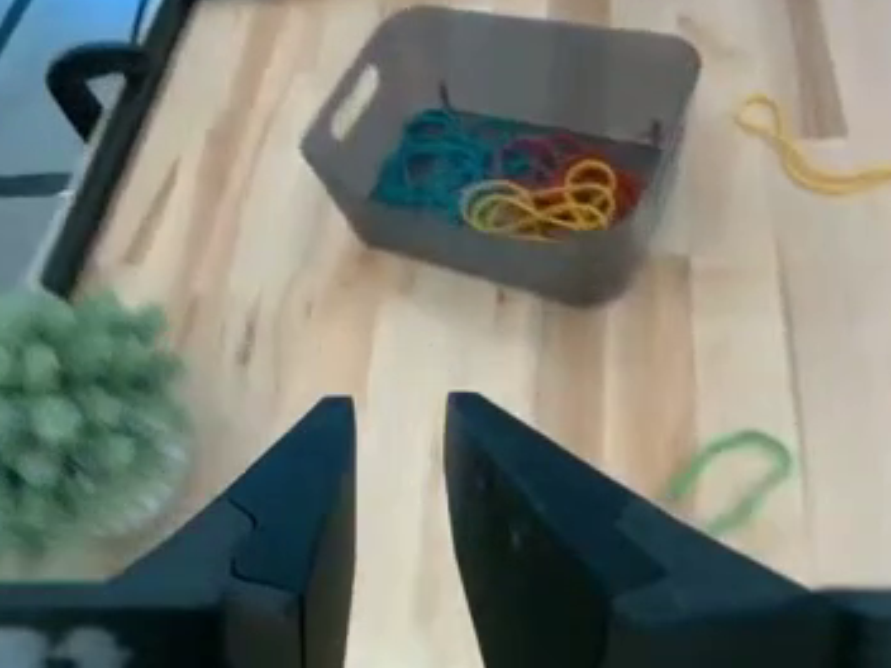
### Is the grey translucent bin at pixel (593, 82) within a radius of 30 inches around the gripper fingertips? Answer yes or no.
Yes

